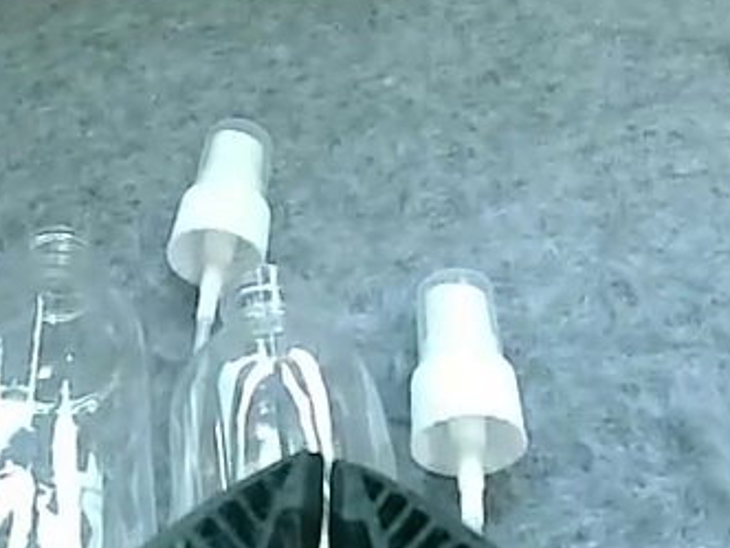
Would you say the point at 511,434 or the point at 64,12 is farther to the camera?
the point at 64,12

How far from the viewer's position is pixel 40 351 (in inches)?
8.46

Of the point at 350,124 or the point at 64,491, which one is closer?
the point at 64,491

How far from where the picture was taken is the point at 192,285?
0.802 feet

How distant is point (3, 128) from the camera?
0.29 m

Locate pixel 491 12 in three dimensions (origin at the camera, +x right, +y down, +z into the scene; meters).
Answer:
(0.038, -0.079, 0.298)

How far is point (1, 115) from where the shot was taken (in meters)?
0.29

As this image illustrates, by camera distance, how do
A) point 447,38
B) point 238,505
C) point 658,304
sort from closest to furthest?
point 238,505 → point 658,304 → point 447,38

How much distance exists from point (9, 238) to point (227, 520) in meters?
0.17

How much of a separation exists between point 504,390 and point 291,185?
0.312ft

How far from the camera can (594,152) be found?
256mm

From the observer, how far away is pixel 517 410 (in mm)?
193

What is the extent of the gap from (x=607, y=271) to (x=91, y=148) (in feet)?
0.48

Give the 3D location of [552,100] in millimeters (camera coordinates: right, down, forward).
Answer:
(52, -48, 271)

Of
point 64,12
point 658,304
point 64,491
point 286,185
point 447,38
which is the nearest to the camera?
point 64,491

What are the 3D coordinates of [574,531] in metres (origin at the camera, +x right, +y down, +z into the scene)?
(0.041, 0.051, 0.193)

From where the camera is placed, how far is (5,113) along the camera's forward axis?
0.968 feet

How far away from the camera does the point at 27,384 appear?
0.21m

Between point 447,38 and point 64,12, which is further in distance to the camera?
point 64,12

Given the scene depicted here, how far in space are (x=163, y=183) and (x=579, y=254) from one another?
0.368ft

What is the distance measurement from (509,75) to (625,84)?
3.2 centimetres

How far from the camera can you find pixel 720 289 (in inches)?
8.83
